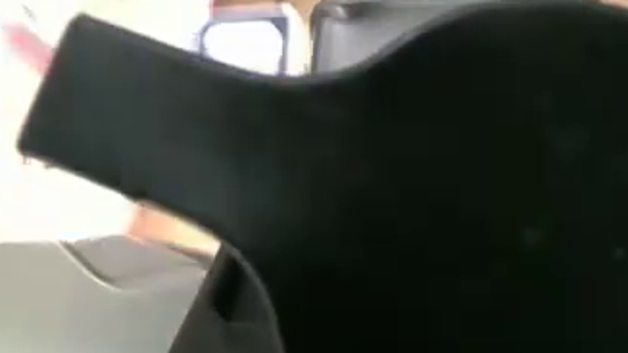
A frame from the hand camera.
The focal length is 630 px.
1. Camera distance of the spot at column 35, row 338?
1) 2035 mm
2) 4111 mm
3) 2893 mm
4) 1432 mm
4
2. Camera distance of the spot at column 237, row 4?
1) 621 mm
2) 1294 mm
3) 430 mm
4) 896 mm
1
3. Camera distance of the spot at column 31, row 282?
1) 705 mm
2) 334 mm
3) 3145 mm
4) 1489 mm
4
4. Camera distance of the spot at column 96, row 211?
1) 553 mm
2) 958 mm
1
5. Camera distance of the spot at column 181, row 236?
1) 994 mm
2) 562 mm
2
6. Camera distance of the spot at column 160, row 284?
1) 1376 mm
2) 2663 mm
1
